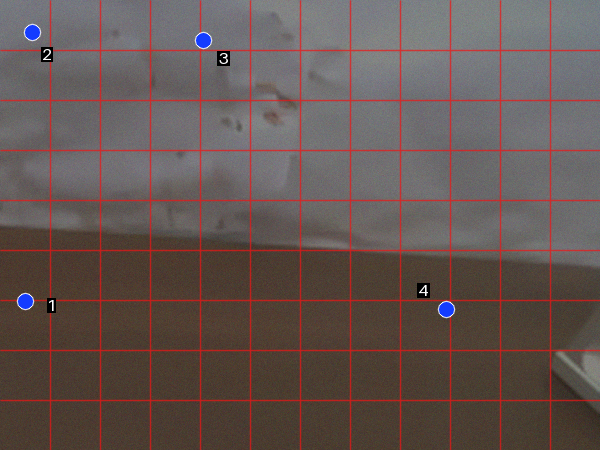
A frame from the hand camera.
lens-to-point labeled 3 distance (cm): 60
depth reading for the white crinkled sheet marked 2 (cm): 55
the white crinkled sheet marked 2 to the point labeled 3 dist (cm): 12
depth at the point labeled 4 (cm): 63
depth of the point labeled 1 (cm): 49
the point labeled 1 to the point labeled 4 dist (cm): 29
